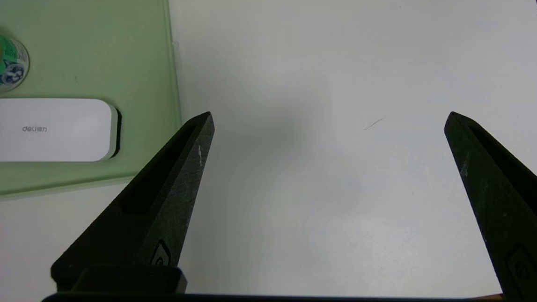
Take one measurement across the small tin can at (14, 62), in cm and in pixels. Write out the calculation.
Physical span ≈ 4.9 cm
Edge pixels: (14, 40), (14, 88)
Apparent span = 88 − 40 = 48 px
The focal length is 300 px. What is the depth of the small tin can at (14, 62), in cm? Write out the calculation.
Distance = focal length × physical span ÷ apparent span = 300 × 4.9 ÷ 48 = 30.6 cm
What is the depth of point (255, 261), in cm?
30.7
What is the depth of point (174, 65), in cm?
32.7
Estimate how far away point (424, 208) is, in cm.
31.4
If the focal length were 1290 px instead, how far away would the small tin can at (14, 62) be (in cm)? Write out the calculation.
Distance = focal length × physical span ÷ apparent span = 1290 × 4.9 ÷ 48 = 131.7 cm
